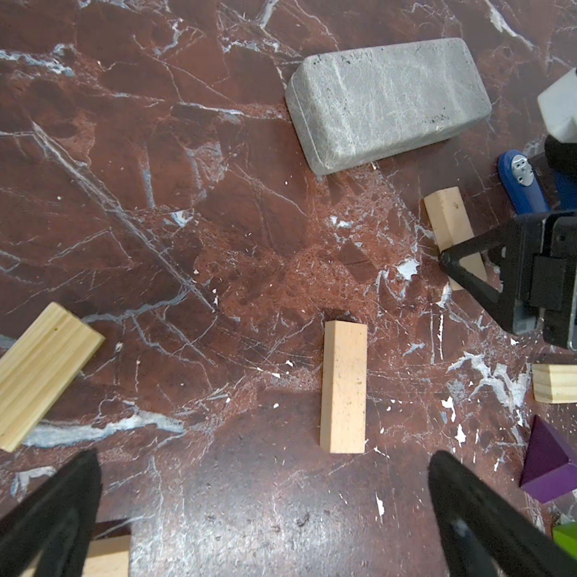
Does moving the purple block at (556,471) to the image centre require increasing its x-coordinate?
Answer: no
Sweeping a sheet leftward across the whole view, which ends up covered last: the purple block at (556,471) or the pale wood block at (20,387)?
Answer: the pale wood block
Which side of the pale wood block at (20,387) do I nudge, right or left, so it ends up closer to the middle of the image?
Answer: left
